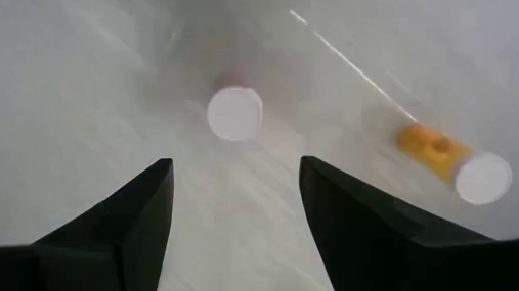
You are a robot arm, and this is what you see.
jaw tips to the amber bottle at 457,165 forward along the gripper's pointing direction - 5 centimetres
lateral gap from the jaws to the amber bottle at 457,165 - Right by 11 centimetres
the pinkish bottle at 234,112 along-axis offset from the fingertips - 5 centimetres
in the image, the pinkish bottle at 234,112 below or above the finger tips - Above
